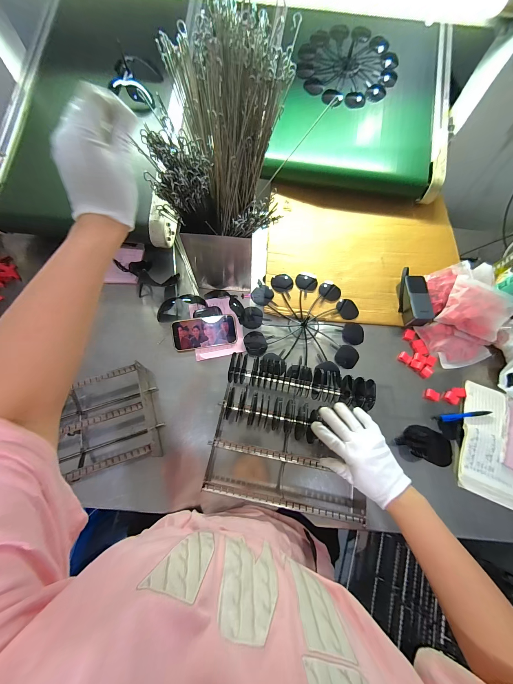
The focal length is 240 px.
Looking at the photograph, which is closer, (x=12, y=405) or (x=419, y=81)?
(x=12, y=405)

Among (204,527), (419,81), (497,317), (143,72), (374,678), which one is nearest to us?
(374,678)

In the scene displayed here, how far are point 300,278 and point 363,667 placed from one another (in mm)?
777

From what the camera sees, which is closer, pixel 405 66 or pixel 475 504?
pixel 475 504

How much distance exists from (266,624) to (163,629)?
3.99 inches

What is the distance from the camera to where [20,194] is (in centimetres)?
67.5

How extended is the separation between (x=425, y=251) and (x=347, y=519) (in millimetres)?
735

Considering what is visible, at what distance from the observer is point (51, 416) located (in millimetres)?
252

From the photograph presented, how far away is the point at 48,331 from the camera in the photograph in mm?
241

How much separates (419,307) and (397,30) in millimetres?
931

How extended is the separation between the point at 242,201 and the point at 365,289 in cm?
41.1

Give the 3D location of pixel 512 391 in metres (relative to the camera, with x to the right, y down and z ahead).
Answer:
(0.606, 0.117, 0.558)

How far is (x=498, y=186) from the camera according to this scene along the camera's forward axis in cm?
83.2

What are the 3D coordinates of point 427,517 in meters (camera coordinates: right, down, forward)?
(0.252, 0.260, 0.348)

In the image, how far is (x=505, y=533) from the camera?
0.474 meters

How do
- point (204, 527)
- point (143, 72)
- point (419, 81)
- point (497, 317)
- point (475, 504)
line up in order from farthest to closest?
point (419, 81) → point (143, 72) → point (497, 317) → point (475, 504) → point (204, 527)

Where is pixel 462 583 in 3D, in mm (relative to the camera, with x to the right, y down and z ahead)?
(264, 309, 302)

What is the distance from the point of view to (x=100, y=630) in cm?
16.4

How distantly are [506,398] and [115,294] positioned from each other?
3.373 feet

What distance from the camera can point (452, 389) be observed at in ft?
1.904

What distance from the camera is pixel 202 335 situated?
595mm

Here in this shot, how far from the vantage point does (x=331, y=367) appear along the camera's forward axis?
23.44 inches

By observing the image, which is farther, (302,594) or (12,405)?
(302,594)
